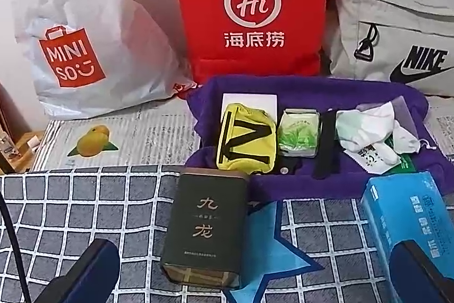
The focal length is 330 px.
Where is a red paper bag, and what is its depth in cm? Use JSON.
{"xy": [253, 3], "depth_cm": 45.9}
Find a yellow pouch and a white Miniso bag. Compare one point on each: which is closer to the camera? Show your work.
Yellow pouch: at (247, 142), depth ~ 42.5 cm
White Miniso bag: at (75, 19), depth ~ 36.4 cm
Comparison: 36.4 < 42.5
Answer: white Miniso bag
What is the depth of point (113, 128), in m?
0.503
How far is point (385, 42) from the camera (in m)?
0.499
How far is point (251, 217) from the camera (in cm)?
39.6
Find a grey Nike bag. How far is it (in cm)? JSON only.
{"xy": [412, 46], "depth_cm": 49.6}
